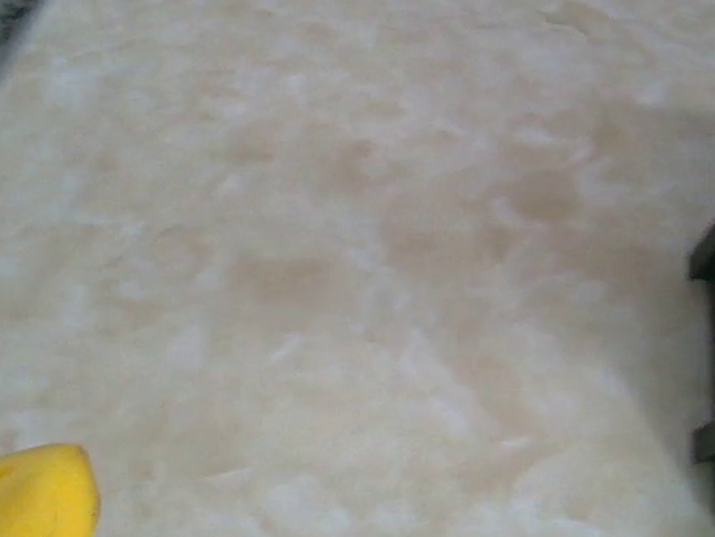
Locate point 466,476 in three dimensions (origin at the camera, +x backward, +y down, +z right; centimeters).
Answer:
(-28.2, 9.2, 4.8)

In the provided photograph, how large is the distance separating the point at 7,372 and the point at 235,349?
11.5 cm

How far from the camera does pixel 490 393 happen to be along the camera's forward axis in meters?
0.298

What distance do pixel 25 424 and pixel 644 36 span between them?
16.32 inches

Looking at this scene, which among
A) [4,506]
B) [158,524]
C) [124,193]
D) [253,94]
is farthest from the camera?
[253,94]

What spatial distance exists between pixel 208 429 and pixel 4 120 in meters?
0.249

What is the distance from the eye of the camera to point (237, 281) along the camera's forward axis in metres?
0.340

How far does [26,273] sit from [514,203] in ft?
0.876

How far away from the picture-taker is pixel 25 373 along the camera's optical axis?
329mm

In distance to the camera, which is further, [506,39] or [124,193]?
[506,39]

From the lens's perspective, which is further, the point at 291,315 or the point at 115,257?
the point at 115,257

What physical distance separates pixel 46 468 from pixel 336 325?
237mm

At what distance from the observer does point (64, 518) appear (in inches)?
3.61

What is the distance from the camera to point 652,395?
0.289 m

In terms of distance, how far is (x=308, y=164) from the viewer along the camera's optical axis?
0.370 metres

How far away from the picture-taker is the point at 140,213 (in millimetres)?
367

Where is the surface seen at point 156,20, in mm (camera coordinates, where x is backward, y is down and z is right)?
(-441, -170, -137)

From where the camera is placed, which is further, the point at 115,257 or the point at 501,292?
the point at 115,257

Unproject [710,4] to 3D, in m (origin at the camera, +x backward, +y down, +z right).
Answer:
(-0.397, -0.175, 0.234)

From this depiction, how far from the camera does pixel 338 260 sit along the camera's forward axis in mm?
339

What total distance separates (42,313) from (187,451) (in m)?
0.113

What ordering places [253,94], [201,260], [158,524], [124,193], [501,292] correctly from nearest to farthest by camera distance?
1. [158,524]
2. [501,292]
3. [201,260]
4. [124,193]
5. [253,94]

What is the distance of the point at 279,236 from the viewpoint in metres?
0.350
